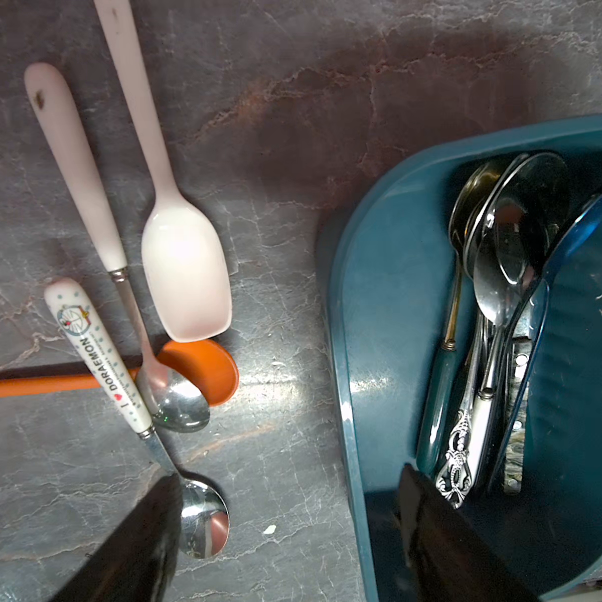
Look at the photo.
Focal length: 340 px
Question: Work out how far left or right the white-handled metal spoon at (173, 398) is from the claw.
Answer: Left by 6 centimetres

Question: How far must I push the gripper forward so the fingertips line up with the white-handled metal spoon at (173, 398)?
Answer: 7 centimetres

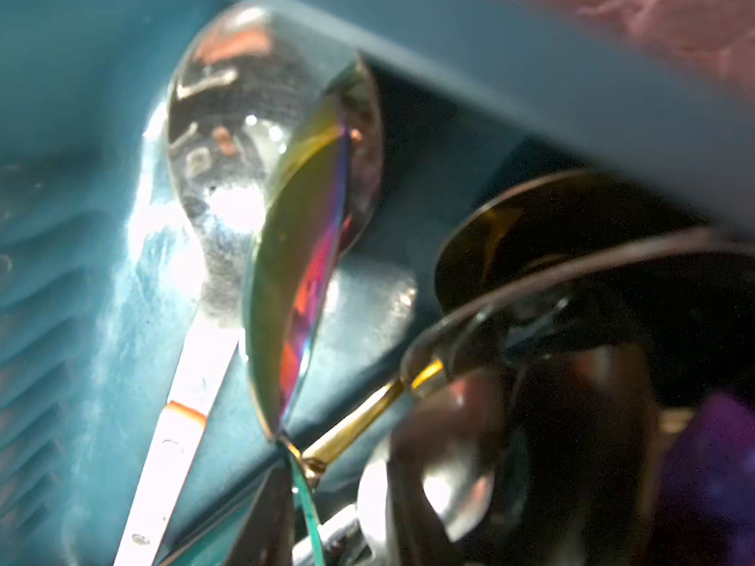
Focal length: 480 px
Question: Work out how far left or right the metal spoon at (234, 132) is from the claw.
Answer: Left by 2 centimetres

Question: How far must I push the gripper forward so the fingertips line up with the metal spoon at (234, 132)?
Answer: 2 centimetres

